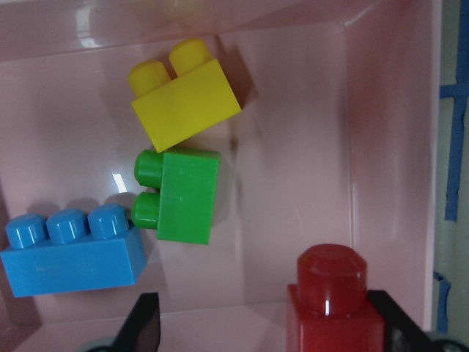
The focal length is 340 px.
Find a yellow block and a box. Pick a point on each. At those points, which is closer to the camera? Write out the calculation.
Yellow block: pixel (174, 109), depth ≈ 21.8 cm
Box: pixel (327, 148), depth ≈ 25.6 cm
Compare the depths: 21.8 < 25.6
Closer: yellow block
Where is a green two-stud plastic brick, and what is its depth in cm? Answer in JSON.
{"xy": [178, 212], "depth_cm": 23.3}
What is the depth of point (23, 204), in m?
0.26
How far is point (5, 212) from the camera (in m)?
0.27
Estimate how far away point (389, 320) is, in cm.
12.2
